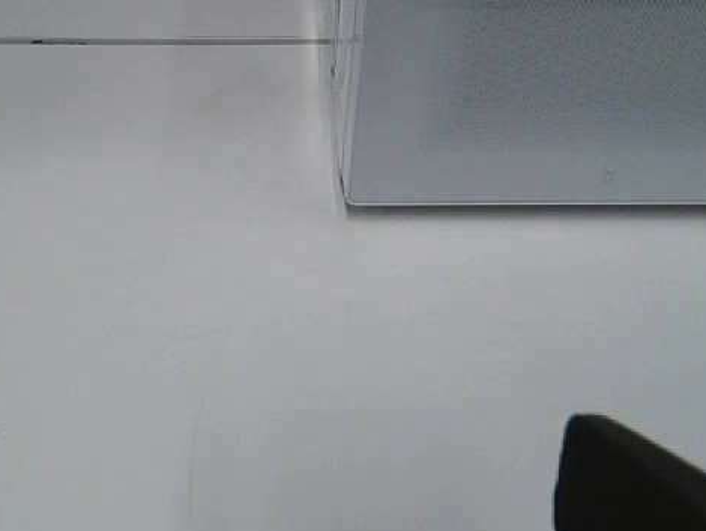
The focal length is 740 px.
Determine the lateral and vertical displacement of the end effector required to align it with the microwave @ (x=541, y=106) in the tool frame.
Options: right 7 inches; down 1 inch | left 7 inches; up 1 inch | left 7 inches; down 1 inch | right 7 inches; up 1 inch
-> right 7 inches; up 1 inch
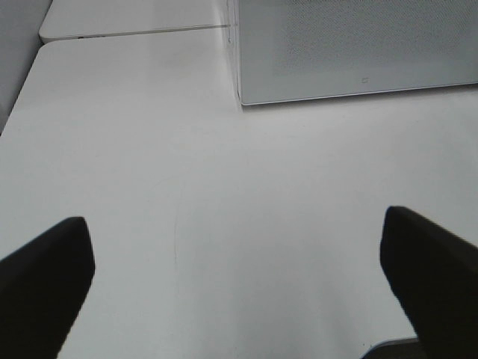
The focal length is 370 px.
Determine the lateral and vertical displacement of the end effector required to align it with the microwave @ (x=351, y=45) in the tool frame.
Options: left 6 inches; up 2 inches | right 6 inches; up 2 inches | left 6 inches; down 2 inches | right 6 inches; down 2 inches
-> right 6 inches; up 2 inches
